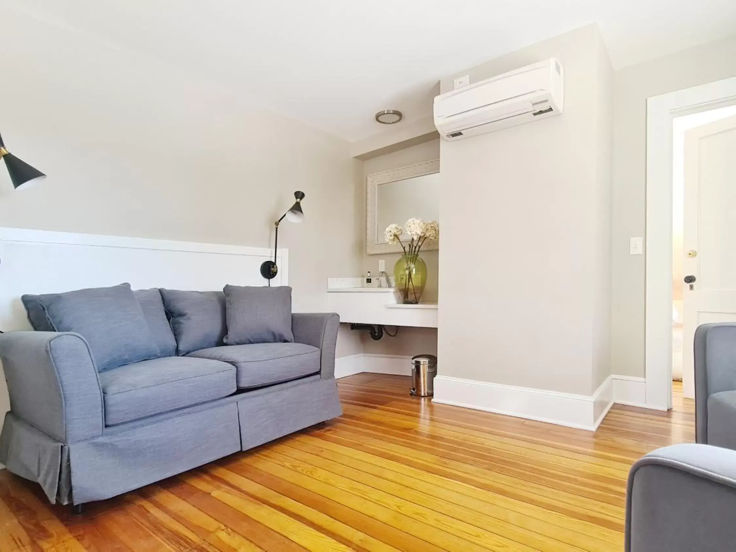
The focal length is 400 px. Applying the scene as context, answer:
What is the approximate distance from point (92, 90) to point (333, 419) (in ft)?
8.00

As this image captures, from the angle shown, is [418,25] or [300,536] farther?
[418,25]

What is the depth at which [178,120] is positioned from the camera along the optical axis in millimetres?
2830

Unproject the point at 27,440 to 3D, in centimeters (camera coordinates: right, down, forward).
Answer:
(-140, 68, 175)

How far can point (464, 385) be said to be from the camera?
2.76 m

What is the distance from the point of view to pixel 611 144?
2.71 m

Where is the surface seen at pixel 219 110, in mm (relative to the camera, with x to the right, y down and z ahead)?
(-1095, -1239, 3073)

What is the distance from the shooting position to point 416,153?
3.80 m

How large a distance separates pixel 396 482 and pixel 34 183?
2340 millimetres

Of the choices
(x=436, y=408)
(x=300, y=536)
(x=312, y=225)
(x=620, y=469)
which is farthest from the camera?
(x=312, y=225)

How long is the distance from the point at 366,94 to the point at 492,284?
5.79 ft

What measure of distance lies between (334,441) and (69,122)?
2310 millimetres

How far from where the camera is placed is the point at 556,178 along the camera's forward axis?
2382 mm

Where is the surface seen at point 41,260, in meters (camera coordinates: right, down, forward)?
(-1.68, -0.08, 2.19)

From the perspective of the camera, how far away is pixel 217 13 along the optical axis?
7.37ft

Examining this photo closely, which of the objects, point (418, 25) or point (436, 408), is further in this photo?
point (436, 408)

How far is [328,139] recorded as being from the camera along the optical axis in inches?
154

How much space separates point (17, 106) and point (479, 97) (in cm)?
254

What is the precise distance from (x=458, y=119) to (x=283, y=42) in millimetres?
1190

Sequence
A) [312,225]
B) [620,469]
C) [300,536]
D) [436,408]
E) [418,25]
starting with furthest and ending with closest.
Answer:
[312,225] > [436,408] > [418,25] > [620,469] > [300,536]

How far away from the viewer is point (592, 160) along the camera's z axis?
2.27m

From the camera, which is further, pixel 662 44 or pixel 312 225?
pixel 312 225

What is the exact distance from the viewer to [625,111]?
8.90ft
